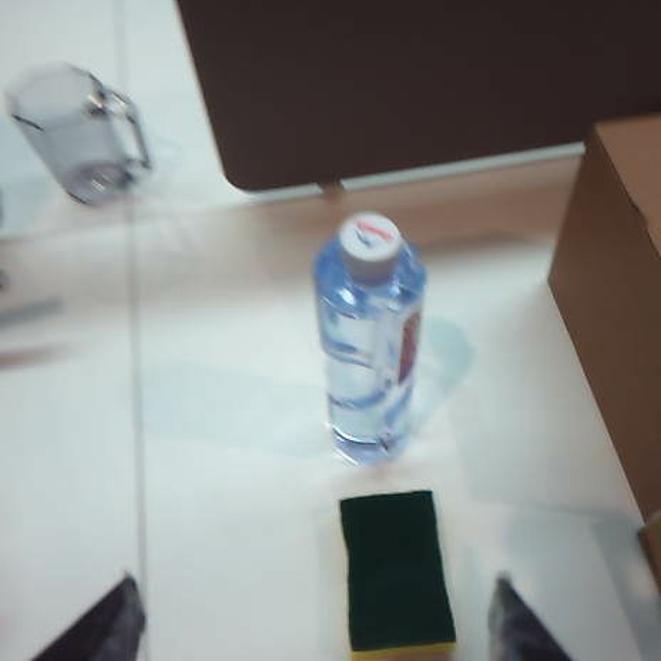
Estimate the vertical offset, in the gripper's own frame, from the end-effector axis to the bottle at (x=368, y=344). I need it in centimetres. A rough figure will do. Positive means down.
10
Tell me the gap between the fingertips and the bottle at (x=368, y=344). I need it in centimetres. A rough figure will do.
27
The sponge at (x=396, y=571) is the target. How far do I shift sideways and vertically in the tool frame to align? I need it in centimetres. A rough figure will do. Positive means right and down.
[2, 28]
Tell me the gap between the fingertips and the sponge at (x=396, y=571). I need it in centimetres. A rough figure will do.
37
